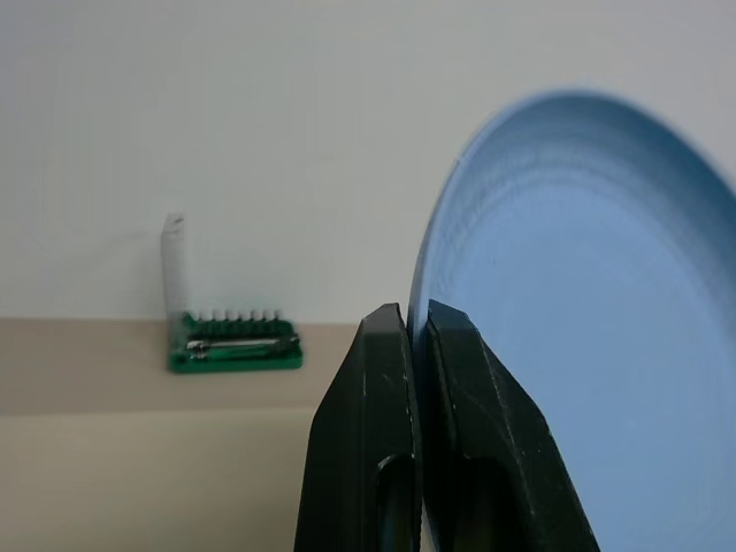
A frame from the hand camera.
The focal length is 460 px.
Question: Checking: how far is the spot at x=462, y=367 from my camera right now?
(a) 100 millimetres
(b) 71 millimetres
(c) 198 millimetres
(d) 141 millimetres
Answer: b

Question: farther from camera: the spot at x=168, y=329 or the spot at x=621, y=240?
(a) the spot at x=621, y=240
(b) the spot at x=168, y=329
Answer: b

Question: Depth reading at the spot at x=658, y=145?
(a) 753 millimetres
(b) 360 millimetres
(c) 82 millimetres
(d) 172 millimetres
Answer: d

